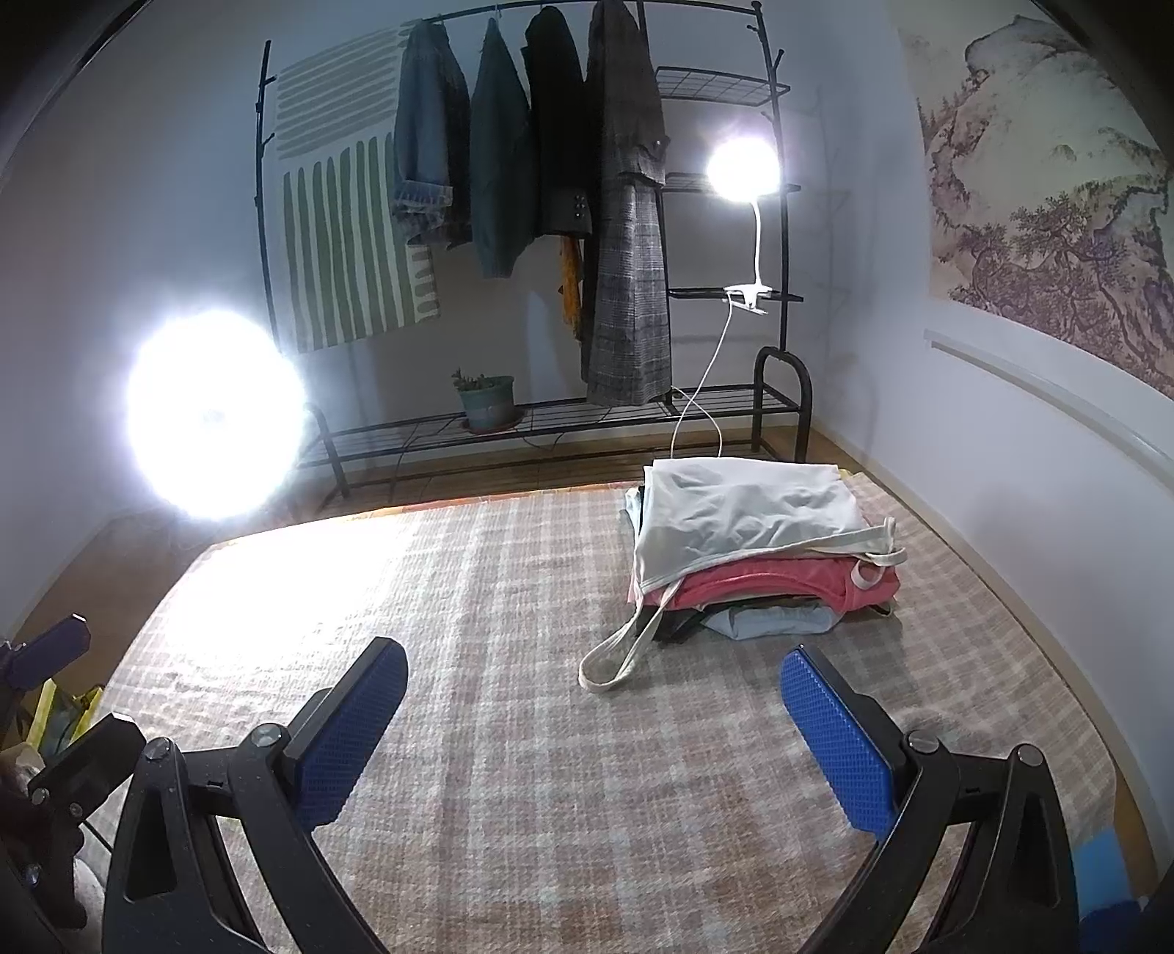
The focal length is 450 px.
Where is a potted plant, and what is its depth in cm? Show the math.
Position in the image: (486, 398)
Edge pixels: (482, 374), (489, 432)
Size in pixels = sqrt((489 - 482)**2 + (432 - 374)**2) = 58 px
Actual size ~ 15.2 cm
Depth = focal length * actual size / size in pixels = 450 * 15.2 / 58 = 117.9 cm
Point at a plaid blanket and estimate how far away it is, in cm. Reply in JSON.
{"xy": [519, 809], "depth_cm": 26.0}
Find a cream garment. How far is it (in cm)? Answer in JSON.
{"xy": [711, 511], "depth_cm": 42.2}
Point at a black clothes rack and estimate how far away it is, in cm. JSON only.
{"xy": [409, 439], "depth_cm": 120.9}
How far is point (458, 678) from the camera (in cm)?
36.7
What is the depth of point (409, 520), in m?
0.613
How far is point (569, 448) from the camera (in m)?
1.474
